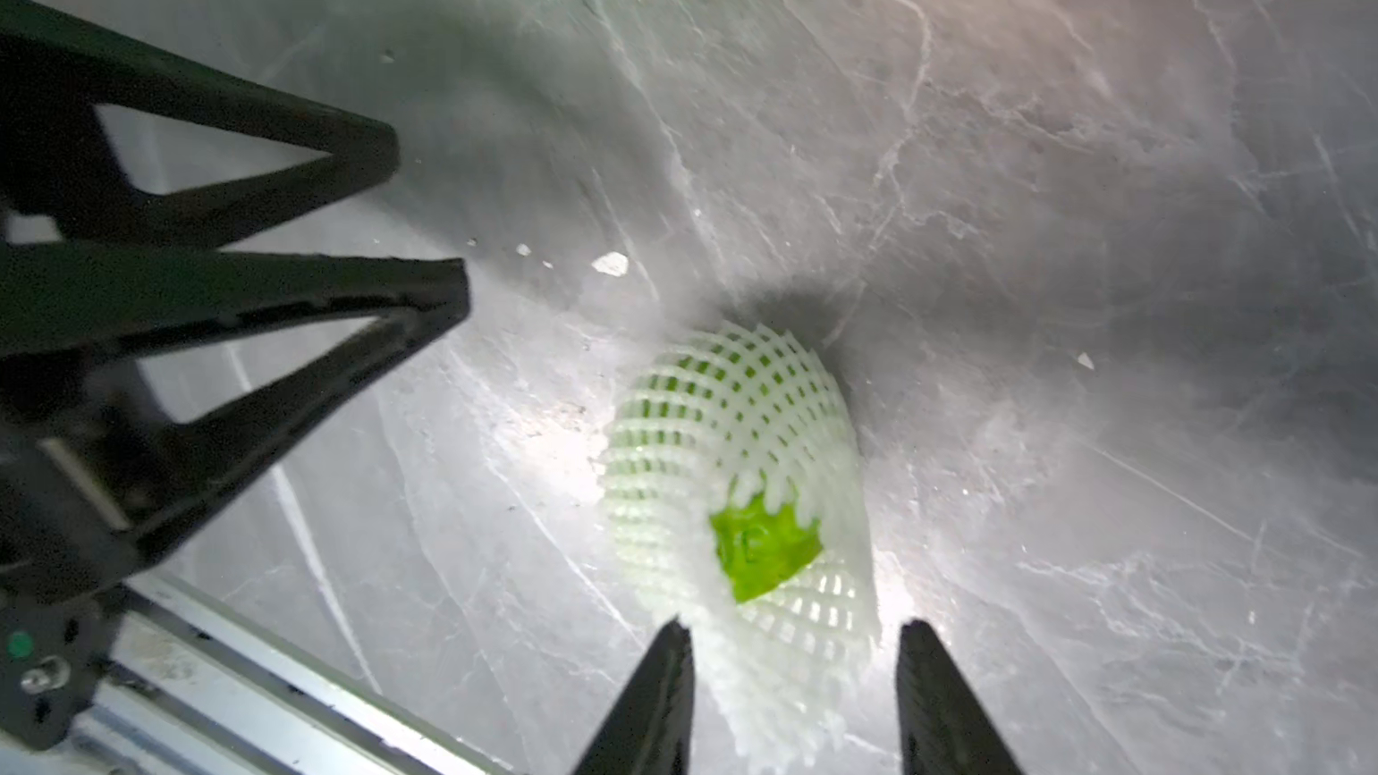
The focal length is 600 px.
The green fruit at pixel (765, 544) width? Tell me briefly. Probably around 30mm.
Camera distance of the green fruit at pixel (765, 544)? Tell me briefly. Approximately 164mm.
